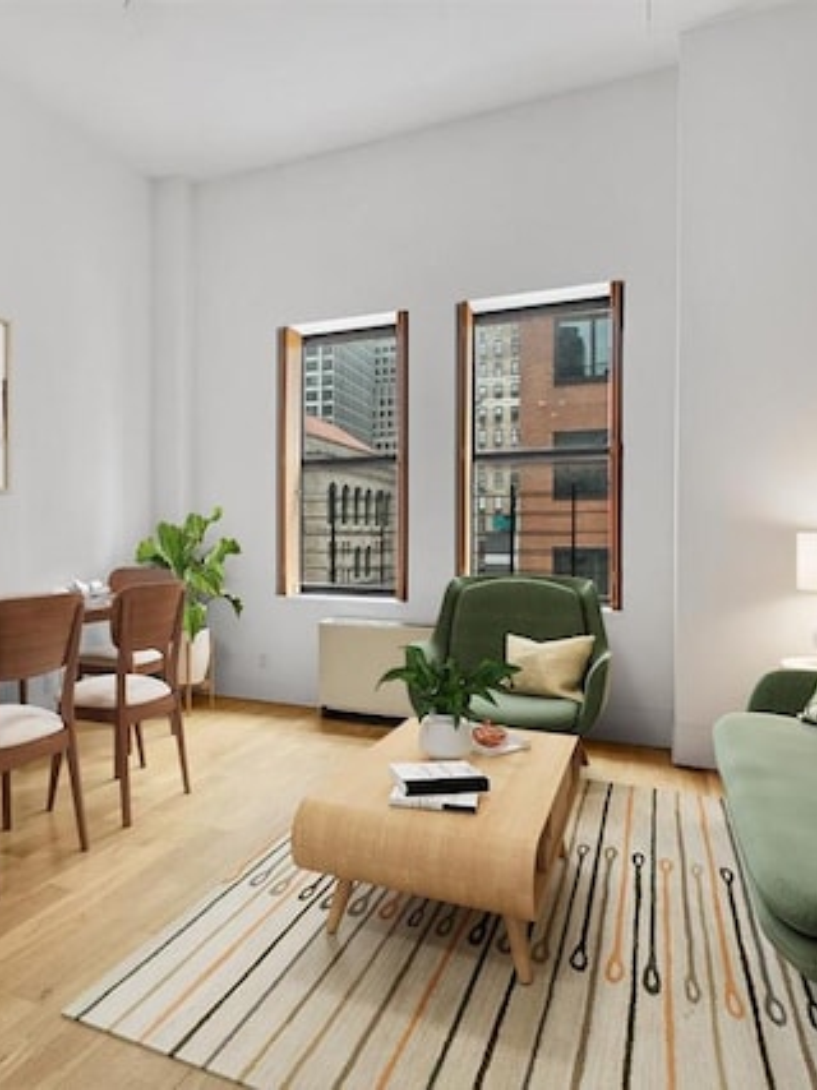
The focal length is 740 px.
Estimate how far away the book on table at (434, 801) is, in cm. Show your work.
Opposite edges: (389, 795), (480, 804)
Physical span ≈ 24.4 cm
Apparent span = √((480 − 389)² + (804 − 795)²) = 91 px
Depth = focal length × physical span / apparent span = 740 × 24.4 / 91 = 198.4 cm
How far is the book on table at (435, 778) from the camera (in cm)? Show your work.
Opposite edges: (394, 780), (488, 777)
Physical span ≈ 26.1 cm
Apparent span = √((488 − 394)² + (780 − 777)²) = 94 px
Depth = focal length × physical span / apparent span = 740 × 26.1 / 94 = 205.5 cm
